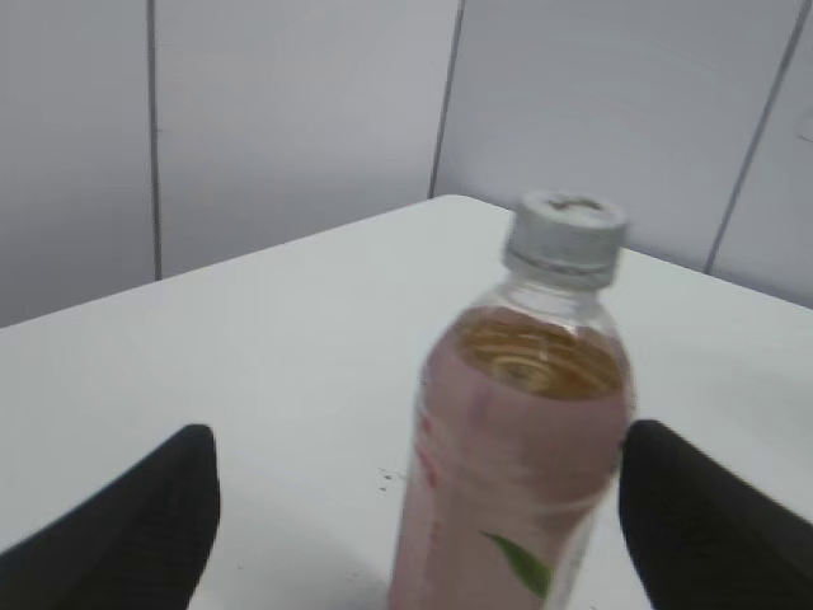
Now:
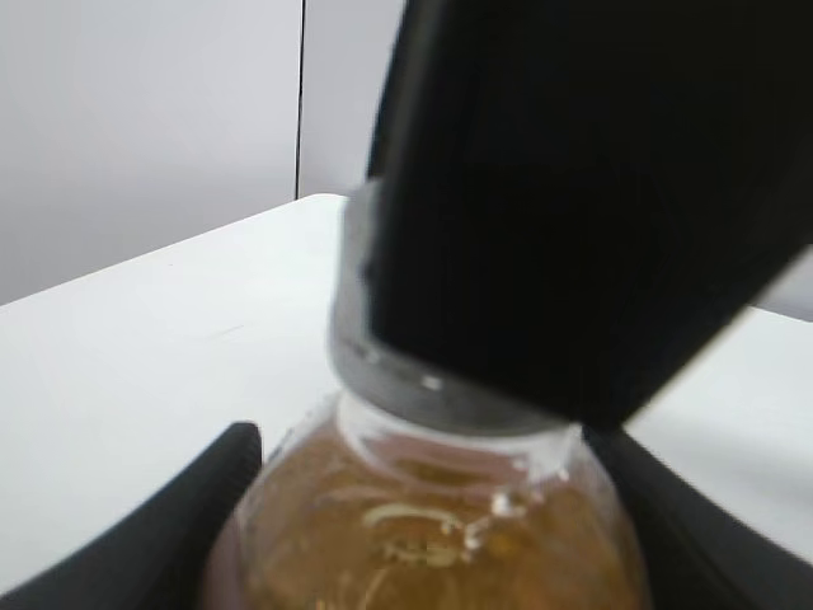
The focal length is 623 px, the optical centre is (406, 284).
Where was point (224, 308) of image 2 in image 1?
[377, 282]
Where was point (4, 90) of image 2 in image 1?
[228, 103]
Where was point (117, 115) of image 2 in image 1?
[303, 123]
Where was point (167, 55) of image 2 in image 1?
[344, 75]
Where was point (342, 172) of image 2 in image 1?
[476, 177]
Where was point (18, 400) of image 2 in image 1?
[239, 330]
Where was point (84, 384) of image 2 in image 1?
[281, 325]
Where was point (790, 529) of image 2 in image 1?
out of view
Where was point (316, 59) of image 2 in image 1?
[463, 78]
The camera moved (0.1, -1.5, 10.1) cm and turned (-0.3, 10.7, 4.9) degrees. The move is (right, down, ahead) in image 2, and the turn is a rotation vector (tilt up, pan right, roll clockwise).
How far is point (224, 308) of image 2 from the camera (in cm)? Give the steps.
Same point in image 1: (377, 282)
Lens distortion: small
Corrected for the turn = (377, 282) rotated by (0.3, -10.7, -4.9) degrees = (258, 286)
Shift in x = 258 − 224 = 34 px
Pixels from centre = 258 − 406 = -148 px
Depth = (focal length × move right − pixels from centre × move ahead) ÷ shift = (623 × 0.1 − (-148) × 10.1) ÷ 34 = (62.3 − (-1494.8)) ÷ 34 = 1557.1 ÷ 34 = 45.8 cm
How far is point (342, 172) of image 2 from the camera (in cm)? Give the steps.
Same point in image 1: (476, 177)
Lens distortion: small
Corrected for the turn = (476, 177) rotated by (0.3, -10.7, -4.9) degrees = (350, 173)
Shift in x = 350 − 342 = 8 px, too small to triangulate
Depth by eye ≈ 76.8 cm
